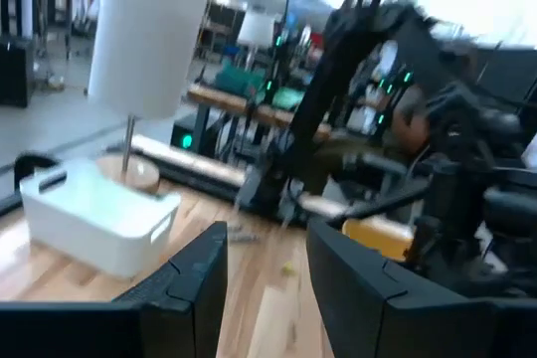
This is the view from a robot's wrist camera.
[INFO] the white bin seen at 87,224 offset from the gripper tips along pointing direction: 26.9cm.
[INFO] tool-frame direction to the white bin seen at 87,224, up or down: Down.
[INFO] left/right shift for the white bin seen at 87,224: 20.7cm to the left.
